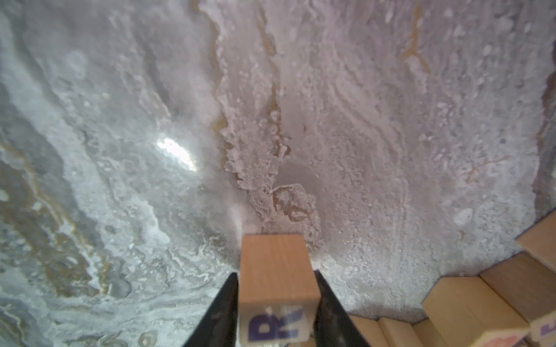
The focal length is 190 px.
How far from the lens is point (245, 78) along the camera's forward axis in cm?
6.3

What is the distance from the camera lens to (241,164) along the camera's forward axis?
7.6 centimetres

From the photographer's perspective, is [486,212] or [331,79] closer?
[331,79]

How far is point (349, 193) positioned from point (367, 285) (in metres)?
0.070

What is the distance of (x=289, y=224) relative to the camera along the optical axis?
0.303ft

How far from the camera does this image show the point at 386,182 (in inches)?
3.45

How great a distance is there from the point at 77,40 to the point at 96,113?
19 millimetres

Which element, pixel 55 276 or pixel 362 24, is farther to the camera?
pixel 55 276

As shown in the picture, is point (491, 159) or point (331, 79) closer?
point (331, 79)

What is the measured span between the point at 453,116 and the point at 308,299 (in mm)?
87

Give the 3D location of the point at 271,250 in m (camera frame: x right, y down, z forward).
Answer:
(-0.002, 0.033, 0.087)

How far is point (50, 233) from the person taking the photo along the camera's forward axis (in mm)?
80

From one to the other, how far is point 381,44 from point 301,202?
0.203 feet

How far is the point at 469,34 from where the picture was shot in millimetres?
65

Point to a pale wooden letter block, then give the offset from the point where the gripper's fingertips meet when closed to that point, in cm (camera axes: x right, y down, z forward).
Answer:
[275,264], offset (0.0, -1.3, -1.3)

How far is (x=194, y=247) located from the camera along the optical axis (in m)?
0.092

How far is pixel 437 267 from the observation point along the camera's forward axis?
12.0 centimetres

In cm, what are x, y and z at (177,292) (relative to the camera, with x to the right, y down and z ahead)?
(-5.3, 6.1, 10.5)
